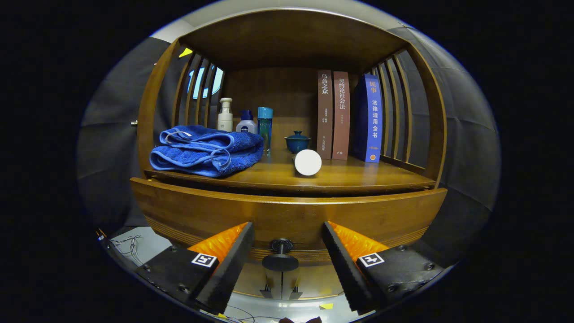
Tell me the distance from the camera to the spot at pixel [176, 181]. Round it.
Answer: approx. 7 in
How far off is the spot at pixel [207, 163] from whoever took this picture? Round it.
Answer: approx. 7 in
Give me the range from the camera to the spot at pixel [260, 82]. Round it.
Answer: approx. 18 in
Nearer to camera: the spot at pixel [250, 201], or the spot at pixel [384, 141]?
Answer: the spot at pixel [250, 201]
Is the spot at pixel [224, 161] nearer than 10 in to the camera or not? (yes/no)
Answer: yes
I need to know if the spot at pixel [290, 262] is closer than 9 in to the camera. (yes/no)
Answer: yes
